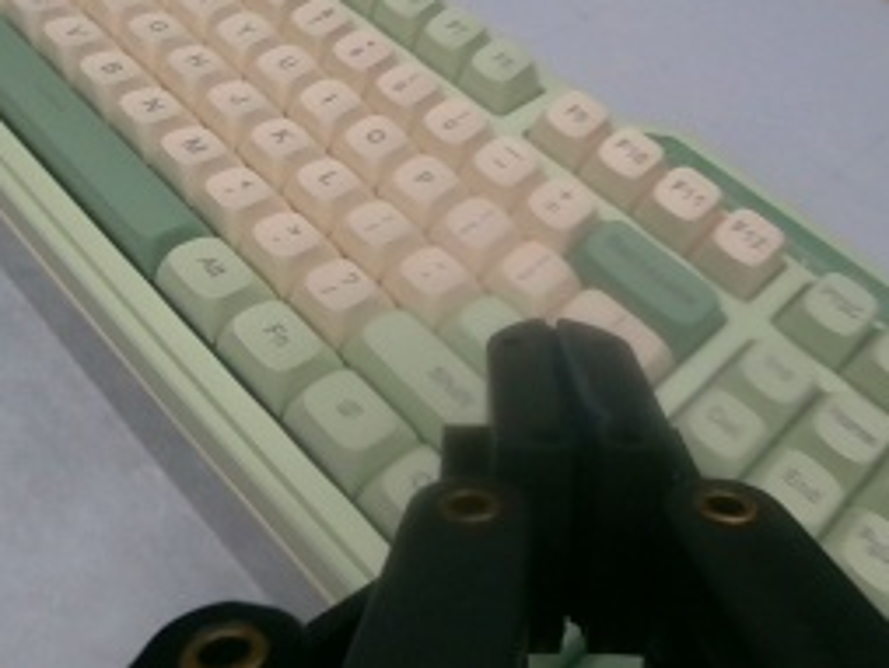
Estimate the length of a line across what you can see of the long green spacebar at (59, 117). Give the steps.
Actual size ~ 1.7 cm
Edges: (29, 145), (81, 98)
Size in pixels = sqrt((81 - 29)**2 + (145 - 98)**2) = 70 px
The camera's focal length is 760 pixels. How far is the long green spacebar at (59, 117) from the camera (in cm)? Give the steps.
Depth = focal length * actual size / size in pixels = 760 * 1.7 / 70 = 18.5 cm
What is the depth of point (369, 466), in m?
0.146
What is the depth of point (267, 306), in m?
0.162
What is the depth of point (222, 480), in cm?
16.7
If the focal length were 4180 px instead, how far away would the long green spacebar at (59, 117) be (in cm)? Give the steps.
Depth = focal length * actual size / size in pixels = 4180 * 1.7 / 70 = 101.5 cm
